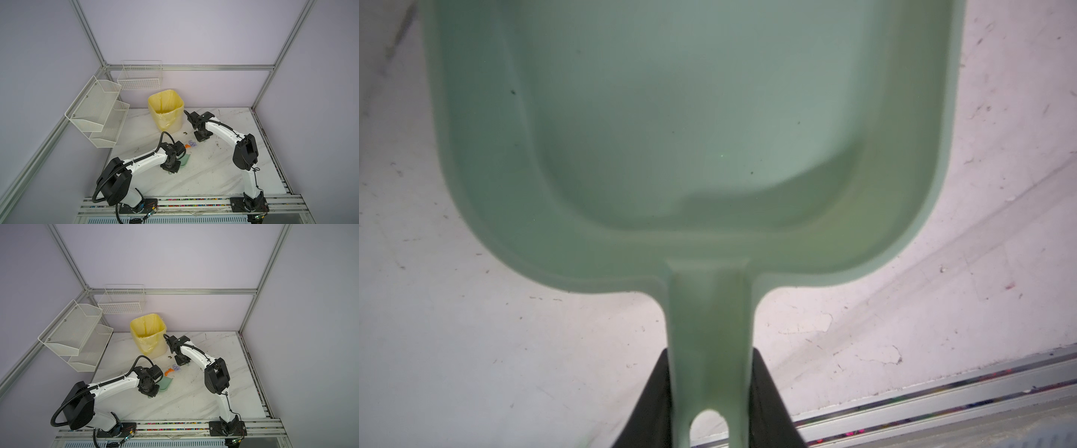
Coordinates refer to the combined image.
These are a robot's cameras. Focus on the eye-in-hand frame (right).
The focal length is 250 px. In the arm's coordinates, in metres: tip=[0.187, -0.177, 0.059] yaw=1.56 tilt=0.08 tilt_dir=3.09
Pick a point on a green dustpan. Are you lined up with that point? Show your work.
Green dustpan: at (693, 135)
Going straight down, the gripper lands at: (709, 366)
Offset right in the picture ≈ -0.007 m
Offset up in the picture ≈ 0.075 m
Picture right, in the arm's axes = (cos(yaw), sin(yaw)) = (cos(1.56), sin(1.56)) = (0.011, 1.000)
Picture up, in the arm's axes = (-sin(yaw), cos(yaw)) = (-1.000, 0.011)
Move = offset right · picture right + offset up · picture up = -0.007 · (0.011, 1.000) + 0.075 · (-1.000, 0.011) = (-0.075, -0.006) m
New position = tip + move = (0.187, -0.177) + (-0.075, -0.006) = (0.112, -0.183) m
Distance to move = √((-0.075)² + (-0.006)²) = 0.075 m
Lined up (within 0.02 m)? 0.075 ≥ 0.02, so no
